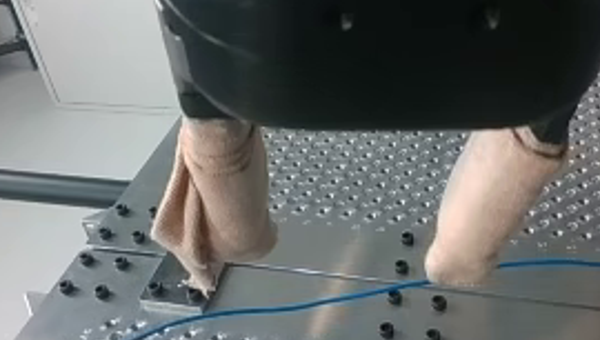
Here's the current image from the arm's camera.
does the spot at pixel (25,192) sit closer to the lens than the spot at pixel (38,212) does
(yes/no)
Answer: Yes.
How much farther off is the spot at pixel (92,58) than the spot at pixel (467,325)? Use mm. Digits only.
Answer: 1493
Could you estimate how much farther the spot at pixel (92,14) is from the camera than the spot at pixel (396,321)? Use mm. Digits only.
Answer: 1386
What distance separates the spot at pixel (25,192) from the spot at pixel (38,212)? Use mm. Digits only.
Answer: 1160
